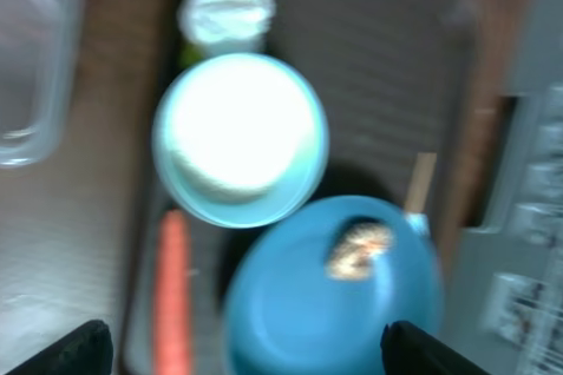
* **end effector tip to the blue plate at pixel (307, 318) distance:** 0.272 metres
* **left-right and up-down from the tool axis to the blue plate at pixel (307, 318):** 0.052 metres right, 0.177 metres down
